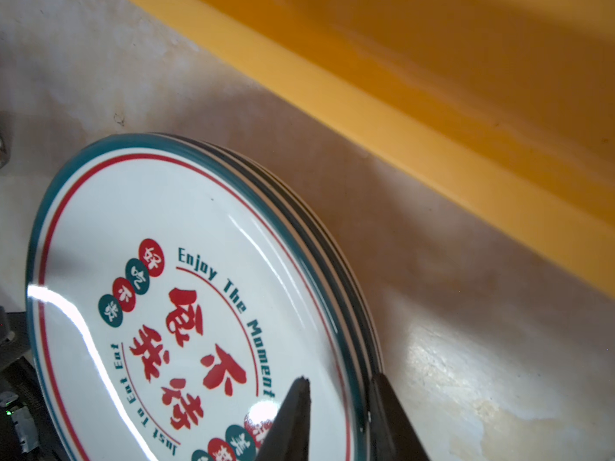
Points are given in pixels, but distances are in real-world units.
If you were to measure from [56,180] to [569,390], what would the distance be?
0.781 feet

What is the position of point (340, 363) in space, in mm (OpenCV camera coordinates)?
(11, 40, 94)

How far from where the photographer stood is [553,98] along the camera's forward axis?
0.09 m

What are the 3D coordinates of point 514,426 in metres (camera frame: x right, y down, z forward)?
(0.084, 0.074, 0.109)

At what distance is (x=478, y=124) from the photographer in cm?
9.6

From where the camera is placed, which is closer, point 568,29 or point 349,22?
point 568,29

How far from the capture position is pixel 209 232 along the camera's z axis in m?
0.13

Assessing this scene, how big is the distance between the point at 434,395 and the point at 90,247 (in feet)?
0.60

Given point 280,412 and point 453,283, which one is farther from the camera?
point 453,283

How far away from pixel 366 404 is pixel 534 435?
0.08 m

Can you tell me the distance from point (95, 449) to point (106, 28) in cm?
23.0

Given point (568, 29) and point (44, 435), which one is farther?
point (44, 435)

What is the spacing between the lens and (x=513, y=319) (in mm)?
104

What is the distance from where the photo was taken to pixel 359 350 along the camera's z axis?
9.5 centimetres

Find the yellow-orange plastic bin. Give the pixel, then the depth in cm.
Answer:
[519,113], 9.0 cm

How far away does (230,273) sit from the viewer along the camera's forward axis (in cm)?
13.1

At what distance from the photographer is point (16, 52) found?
239mm

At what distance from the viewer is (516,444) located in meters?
0.11
